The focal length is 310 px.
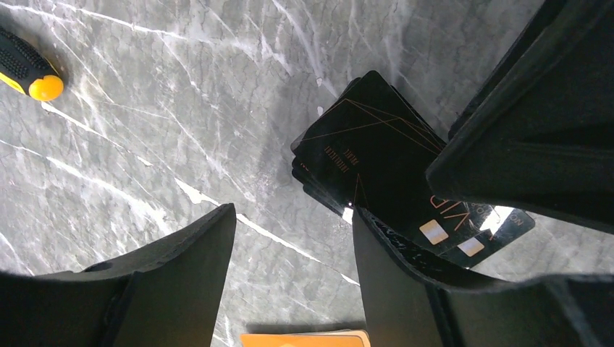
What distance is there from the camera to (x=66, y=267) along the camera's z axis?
26.6 cm

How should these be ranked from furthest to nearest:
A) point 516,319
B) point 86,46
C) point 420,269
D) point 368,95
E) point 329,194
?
point 86,46
point 329,194
point 368,95
point 420,269
point 516,319

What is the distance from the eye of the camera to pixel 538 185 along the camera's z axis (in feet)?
0.287

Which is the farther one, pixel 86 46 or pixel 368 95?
pixel 86 46

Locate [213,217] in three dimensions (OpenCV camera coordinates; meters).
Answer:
(-0.035, 0.016, 0.119)

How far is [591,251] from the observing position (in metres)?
0.132

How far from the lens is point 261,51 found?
0.487 ft

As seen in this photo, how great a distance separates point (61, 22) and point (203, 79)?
0.321 ft

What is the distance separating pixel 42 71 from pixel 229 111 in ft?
0.372

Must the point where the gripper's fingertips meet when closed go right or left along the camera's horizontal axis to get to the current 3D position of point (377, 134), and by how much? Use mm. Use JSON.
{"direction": "right", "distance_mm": 37}

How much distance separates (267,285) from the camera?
0.199 metres

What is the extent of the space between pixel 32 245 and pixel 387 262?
322mm

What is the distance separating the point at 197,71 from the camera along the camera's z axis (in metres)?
0.163

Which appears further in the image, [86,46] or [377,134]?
[86,46]

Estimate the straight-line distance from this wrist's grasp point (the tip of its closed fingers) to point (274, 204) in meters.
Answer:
0.029

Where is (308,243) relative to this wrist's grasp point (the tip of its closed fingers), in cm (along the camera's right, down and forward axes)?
(0.7, 2.1, 2.9)

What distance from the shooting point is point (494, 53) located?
0.392 feet

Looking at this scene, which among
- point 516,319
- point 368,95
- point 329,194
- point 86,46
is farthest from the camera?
point 86,46

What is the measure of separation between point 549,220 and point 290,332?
0.161m

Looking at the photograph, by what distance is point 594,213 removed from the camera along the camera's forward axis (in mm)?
78

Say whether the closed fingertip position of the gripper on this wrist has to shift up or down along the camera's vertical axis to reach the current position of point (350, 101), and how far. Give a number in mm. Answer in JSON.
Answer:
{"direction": "up", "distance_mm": 50}

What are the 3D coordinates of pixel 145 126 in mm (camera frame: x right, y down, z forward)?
(-96, -30, 186)

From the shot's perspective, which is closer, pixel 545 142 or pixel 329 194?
pixel 545 142

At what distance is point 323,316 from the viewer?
0.632 ft

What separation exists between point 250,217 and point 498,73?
0.139m

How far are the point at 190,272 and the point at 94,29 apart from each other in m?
0.162

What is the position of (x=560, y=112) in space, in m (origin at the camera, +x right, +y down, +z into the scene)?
(0.058, -0.014, 0.071)
